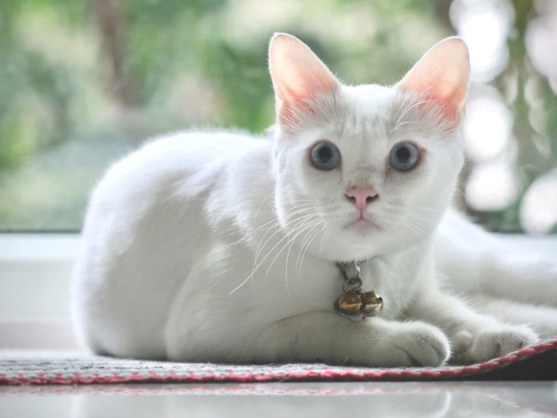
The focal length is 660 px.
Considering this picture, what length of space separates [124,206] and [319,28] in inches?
41.5

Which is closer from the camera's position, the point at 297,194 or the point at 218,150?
the point at 297,194

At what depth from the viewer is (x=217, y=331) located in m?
1.22

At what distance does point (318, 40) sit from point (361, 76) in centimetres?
19

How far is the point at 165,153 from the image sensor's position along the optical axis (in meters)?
1.59

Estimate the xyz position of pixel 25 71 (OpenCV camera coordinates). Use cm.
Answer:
(-86, -46, 222)

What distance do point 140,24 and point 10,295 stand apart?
1.00 meters

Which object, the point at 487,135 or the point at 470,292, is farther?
the point at 487,135

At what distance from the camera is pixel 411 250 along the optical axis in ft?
4.35

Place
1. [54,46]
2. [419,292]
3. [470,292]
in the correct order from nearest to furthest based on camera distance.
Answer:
[419,292], [470,292], [54,46]

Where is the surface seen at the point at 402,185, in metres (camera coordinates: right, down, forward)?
(0.21, -0.04, 1.11)

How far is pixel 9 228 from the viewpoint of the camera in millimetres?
2237

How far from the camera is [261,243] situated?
1.26 meters

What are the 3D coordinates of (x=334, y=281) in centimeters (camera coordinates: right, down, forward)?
(11, 14, 124)

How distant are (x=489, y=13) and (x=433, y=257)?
3.89 feet

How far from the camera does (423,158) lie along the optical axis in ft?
3.77

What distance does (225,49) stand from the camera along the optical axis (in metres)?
2.25

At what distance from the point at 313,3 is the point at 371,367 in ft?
4.90

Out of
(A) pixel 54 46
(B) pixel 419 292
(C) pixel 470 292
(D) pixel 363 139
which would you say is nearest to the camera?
(D) pixel 363 139

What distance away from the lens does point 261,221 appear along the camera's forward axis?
128 centimetres

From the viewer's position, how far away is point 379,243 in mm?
1154

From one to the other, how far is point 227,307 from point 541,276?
881mm

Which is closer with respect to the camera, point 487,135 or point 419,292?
point 419,292
